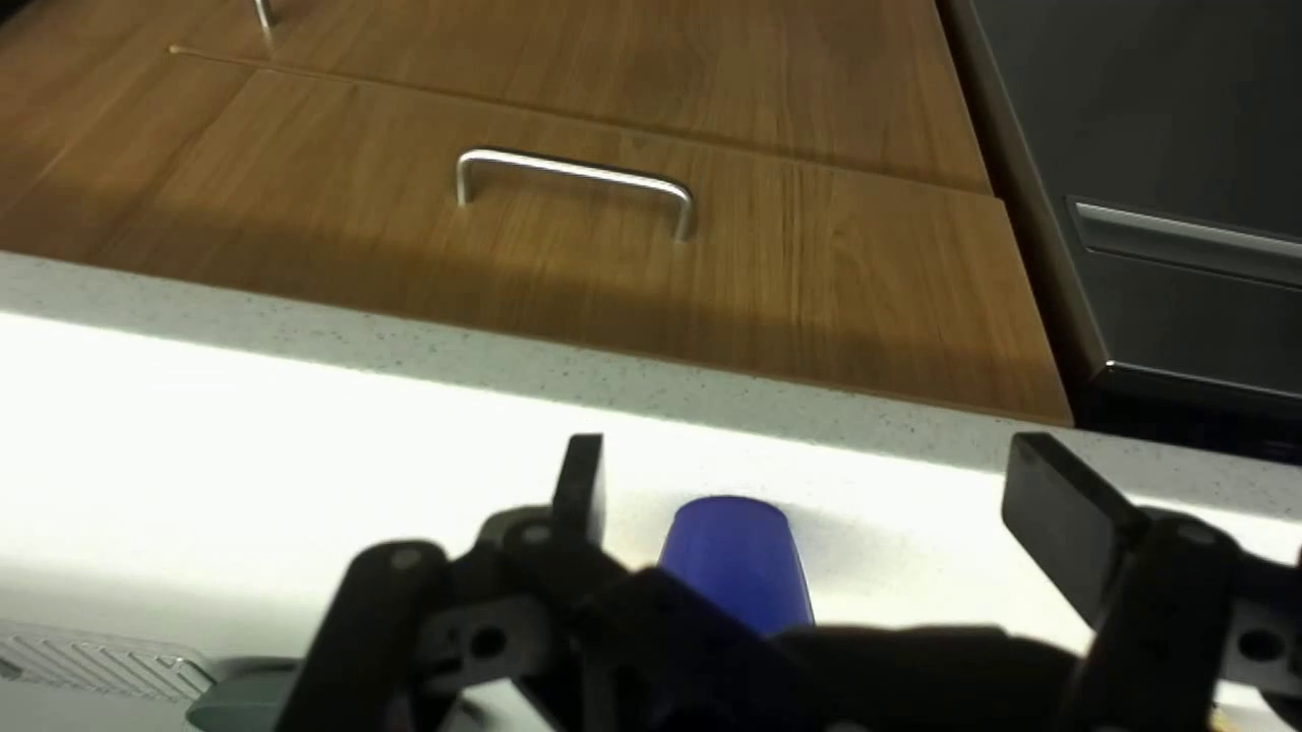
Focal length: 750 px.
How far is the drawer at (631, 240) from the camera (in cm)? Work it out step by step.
Physical span: about 44.6 cm
Edge pixels: (79, 149), (1034, 307)
Span in the image = sqrt((1034 - 79)^2 + (307 - 149)^2) = 968 px
Distance = focal length * physical span / span in the image = 750 * 44.6 / 968 = 34.6 cm
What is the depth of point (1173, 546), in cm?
11.1
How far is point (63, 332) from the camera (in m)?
0.25
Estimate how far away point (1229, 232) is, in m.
0.41
